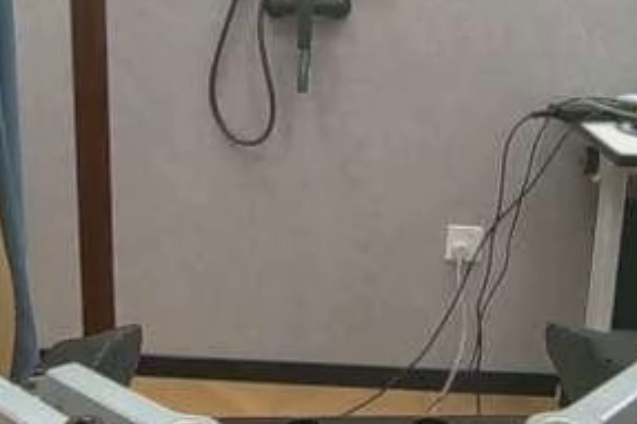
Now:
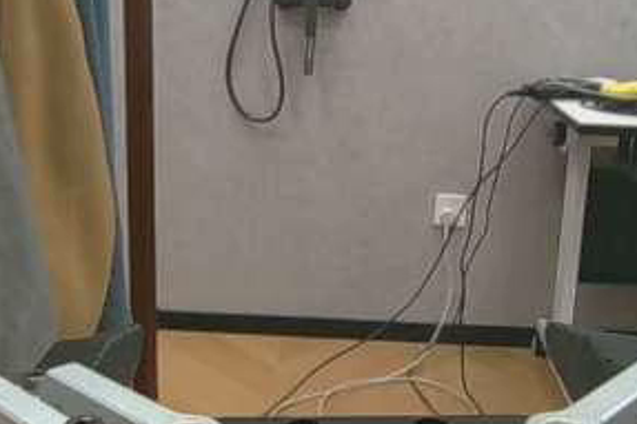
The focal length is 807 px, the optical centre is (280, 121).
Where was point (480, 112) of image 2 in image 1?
[499, 135]
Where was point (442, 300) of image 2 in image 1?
[456, 345]
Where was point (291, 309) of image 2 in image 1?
[285, 355]
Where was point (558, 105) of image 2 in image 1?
[589, 129]
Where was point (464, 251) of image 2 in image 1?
[482, 291]
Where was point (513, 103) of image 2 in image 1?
[538, 125]
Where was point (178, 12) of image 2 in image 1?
[155, 21]
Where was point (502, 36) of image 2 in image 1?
[523, 47]
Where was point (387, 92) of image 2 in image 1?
[392, 111]
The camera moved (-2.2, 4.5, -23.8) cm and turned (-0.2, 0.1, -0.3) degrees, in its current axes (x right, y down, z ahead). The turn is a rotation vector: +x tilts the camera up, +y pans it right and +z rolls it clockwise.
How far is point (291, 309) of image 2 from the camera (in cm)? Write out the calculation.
Match in image 1: (285, 355)
Lens distortion: small
Without the rotation = (285, 355) rotated by (0.2, -0.1, 0.3) degrees = (282, 352)
Parallax in y = 352 − 309 = 43 px
Pixels from centre = 352 − 121 = 231 px
Depth = (focal length × move down − pixels from centre × move ahead) / parallax = (807 × 4.5 − 231 × (-23.8)) / 43 = (3631.5 − (-5497.8)) / 43 = 9129.3 / 43 = 212.3 cm
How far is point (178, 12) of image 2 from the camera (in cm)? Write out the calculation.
Match in image 1: (155, 21)
Lens distortion: small
Without the rotation = (155, 21) rotated by (0.2, -0.1, 0.3) degrees = (154, 17)
Parallax in x = 154 − 178 = -24 px
Pixels from centre = 154 − 280 = -126 px
Depth = (focal length × move right − pixels from centre × move ahead) / parallax = (807 × (-2.2) − (-126) × (-23.8)) / (-24) = (-1775.4 − 2998.8) / (-24) = -4774.2 / (-24) = 198.9 cm
